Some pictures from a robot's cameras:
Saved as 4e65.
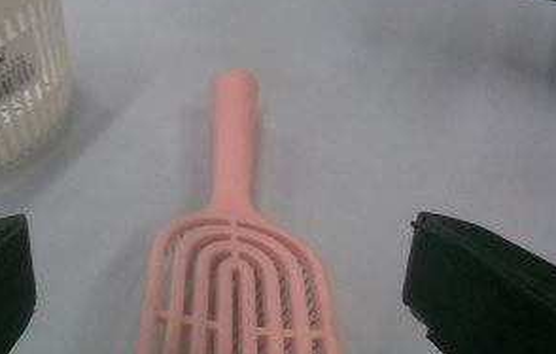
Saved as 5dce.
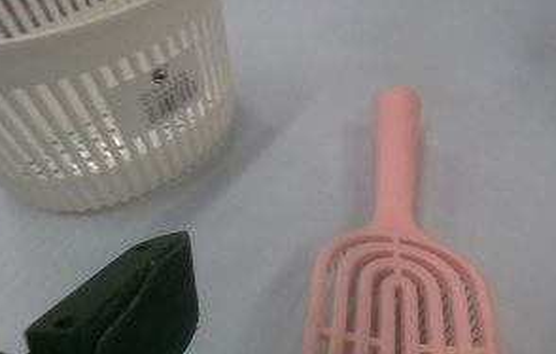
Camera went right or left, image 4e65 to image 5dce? left
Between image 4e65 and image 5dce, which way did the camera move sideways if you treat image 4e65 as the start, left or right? left
